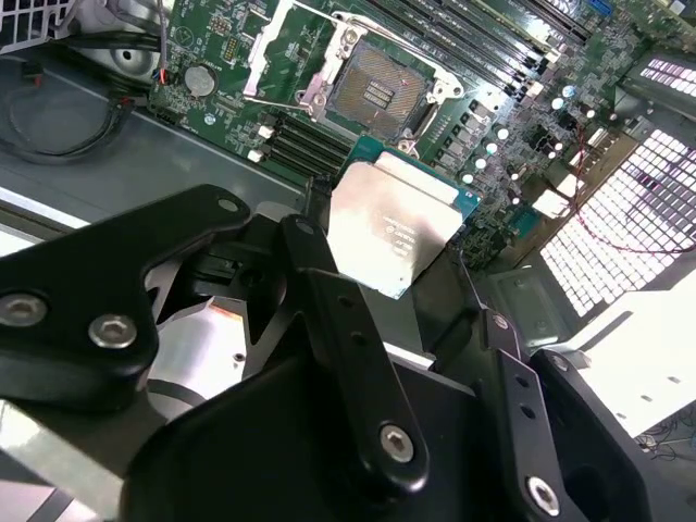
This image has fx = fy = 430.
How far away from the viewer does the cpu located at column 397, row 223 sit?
Approximately 0.156 metres

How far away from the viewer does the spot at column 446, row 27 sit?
Approximately 0.276 metres

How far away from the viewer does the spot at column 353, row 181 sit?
Approximately 0.154 metres

